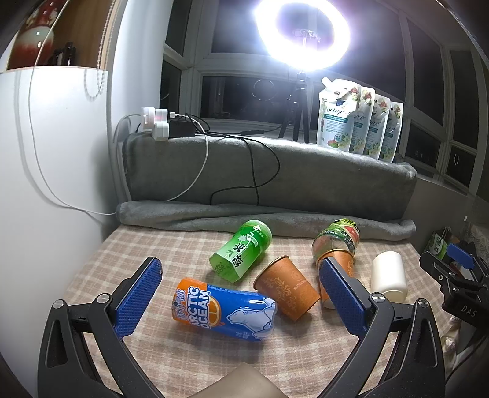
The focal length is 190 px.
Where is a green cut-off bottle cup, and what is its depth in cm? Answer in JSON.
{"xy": [252, 239], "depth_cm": 30.8}
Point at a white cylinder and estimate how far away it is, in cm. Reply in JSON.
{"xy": [387, 281], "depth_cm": 21.0}
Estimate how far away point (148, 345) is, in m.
0.17
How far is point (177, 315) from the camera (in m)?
0.19
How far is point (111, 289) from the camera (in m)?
0.23
